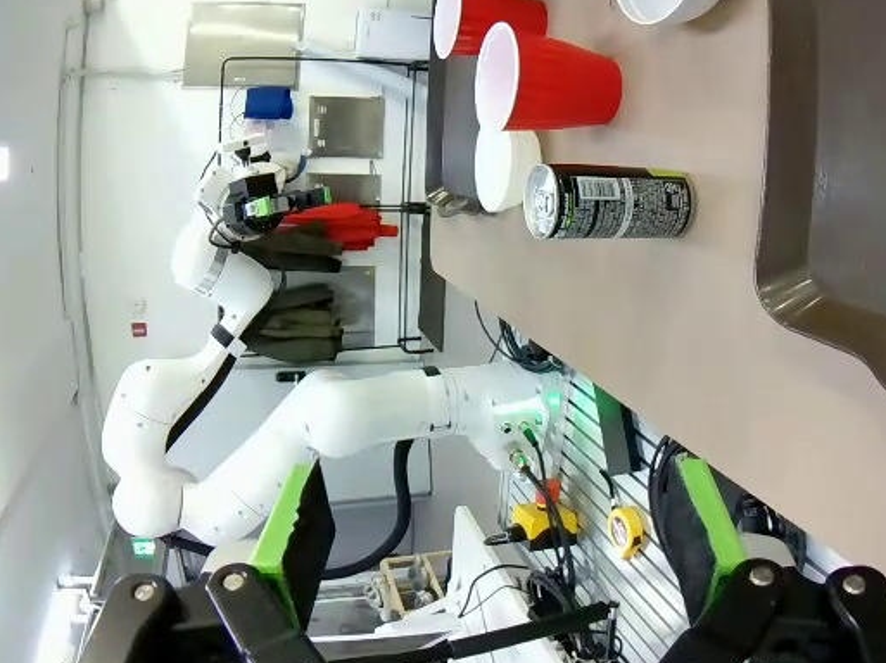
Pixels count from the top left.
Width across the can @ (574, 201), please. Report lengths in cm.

4.8

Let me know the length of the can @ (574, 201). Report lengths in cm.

12.2

